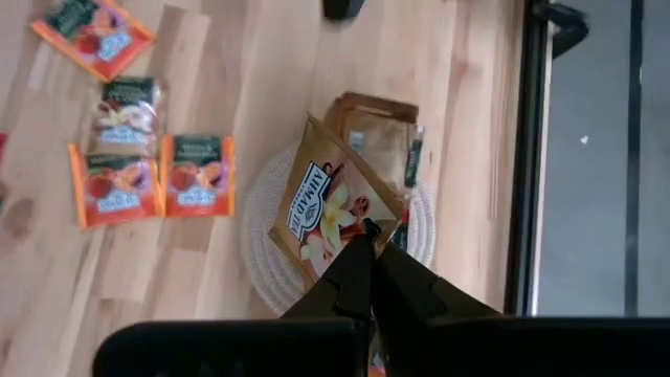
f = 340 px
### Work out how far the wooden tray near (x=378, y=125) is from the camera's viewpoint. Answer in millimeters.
It's 294 mm away.

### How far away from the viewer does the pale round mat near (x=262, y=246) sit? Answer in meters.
The pale round mat near (x=262, y=246) sits about 0.316 m away.

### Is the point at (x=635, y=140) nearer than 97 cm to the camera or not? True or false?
False.

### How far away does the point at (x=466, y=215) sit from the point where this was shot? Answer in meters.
Roughly 0.377 m.

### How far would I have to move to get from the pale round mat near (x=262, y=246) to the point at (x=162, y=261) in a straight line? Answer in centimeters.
That's roughly 8.8 cm.

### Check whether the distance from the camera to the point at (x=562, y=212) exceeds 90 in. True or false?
False.

